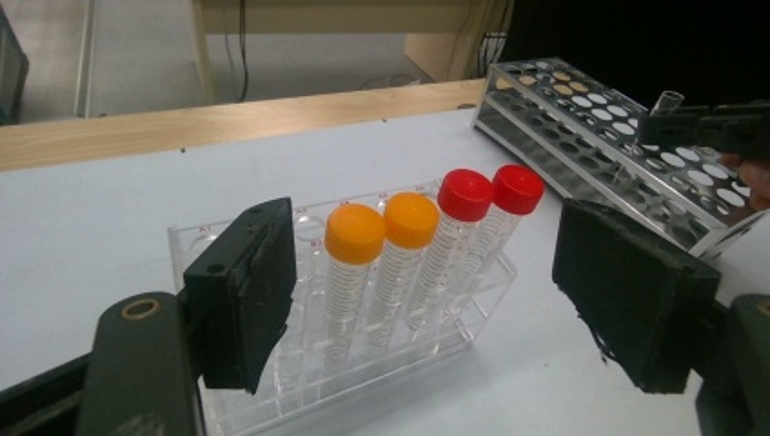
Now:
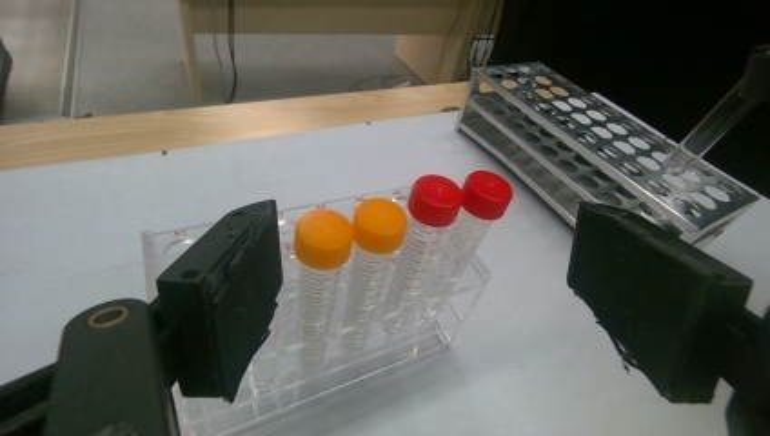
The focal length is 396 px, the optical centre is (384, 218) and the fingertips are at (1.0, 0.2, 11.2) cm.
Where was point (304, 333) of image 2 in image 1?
[330, 329]
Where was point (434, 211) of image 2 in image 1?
[465, 206]
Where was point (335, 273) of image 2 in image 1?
[366, 268]
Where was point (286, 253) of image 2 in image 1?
[308, 249]
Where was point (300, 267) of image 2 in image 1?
[330, 262]
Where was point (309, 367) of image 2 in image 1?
[333, 365]
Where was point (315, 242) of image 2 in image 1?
[347, 237]
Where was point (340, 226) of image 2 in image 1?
[372, 220]
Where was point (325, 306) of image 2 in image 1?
[354, 302]
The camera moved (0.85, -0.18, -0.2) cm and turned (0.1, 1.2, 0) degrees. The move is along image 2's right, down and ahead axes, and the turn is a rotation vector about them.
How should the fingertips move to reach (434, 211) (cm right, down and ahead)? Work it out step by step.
In image 1: (465, 206)
Lens distortion: small
With the camera's turn undone = (465, 206) rotated by (-0.1, -1.2, 0) degrees = (456, 207)
Shift in x = 456 - 434 = 22 px
Pixels from centre = 456 - 384 = 72 px
Depth = (focal length × move right - pixels from centre × move ahead) / shift = (396 × 0.85 - 72 × (-0.2)) / 22 = (336.6 - (-14.4)) / 22 = 351 / 22 = 16.0 cm
Right of the camera = (x - centre x) × depth / focal length = (434 - 384) × 16.0 / 396 = 2.0 cm
Down from the camera = (y - centre y) × depth / focal length = (211 - 218) × 16.0 / 396 = -0.3 cm
From the fingertips = (right, down, depth) - fingertips = (2.0, -0.3, 16.0) - (1.0, 0.2, 11.2) = (1.0, -0.5, 4.8) cm
Between the fingers? no
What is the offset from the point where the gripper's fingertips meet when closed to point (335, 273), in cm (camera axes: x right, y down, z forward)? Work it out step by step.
In image 1: (366, 268)
Lens distortion: small
With the camera's turn undone = (366, 268) rotated by (-0.1, -1.2, 0) degrees = (358, 269)
Shift in x = 358 - 335 = 23 px
Pixels from centre = 358 - 384 = -26 px
Depth = (focal length × move right - pixels from centre × move ahead) / shift = (396 × 0.85 - (-26) × (-0.2)) / 23 = (336.6 - 5.2) / 23 = 331.4 / 23 = 14.4 cm
Right of the camera = (x - centre x) × depth / focal length = (335 - 384) × 14.4 / 396 = -1.8 cm
Down from the camera = (y - centre y) × depth / focal length = (273 - 218) × 14.4 / 396 = 2.0 cm
From the fingertips = (right, down, depth) - fingertips = (-1.8, 2.0, 14.4) - (1.0, 0.2, 11.2) = (-2.8, 1.8, 3.2) cm
Between the fingers? no
